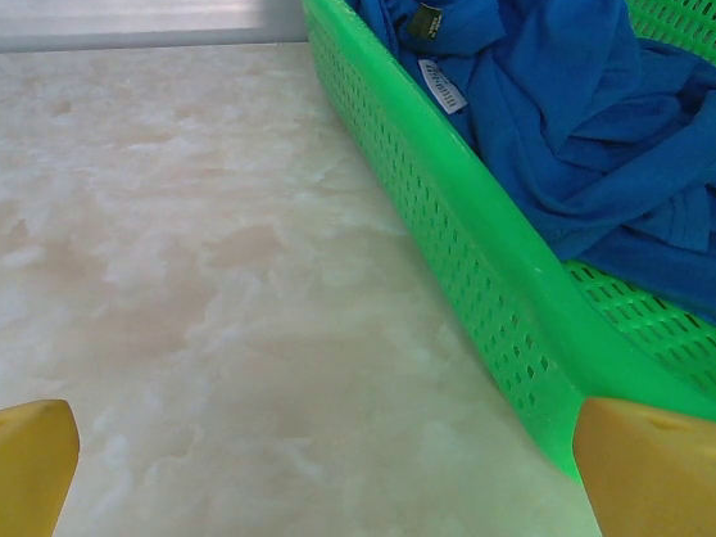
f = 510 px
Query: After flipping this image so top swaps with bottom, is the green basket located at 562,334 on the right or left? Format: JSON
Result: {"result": "right"}
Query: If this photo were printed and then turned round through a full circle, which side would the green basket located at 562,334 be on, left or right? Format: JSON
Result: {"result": "right"}
